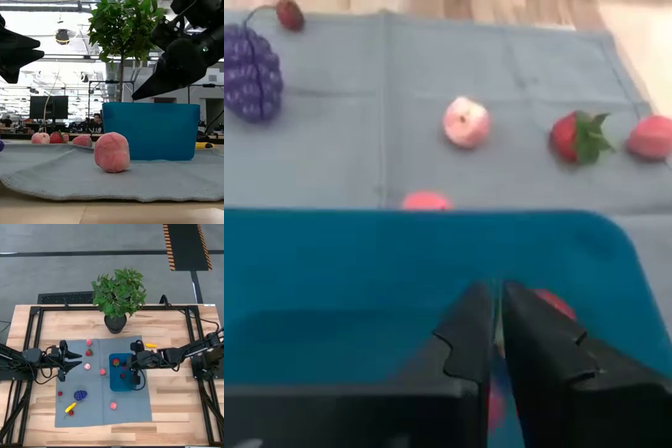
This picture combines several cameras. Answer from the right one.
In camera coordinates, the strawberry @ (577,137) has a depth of 267 mm.
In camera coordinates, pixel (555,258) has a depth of 180 mm.
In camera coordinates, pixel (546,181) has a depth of 267 mm.
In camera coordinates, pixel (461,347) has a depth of 68 mm.
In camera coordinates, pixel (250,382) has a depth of 176 mm.
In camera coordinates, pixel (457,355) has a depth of 65 mm.
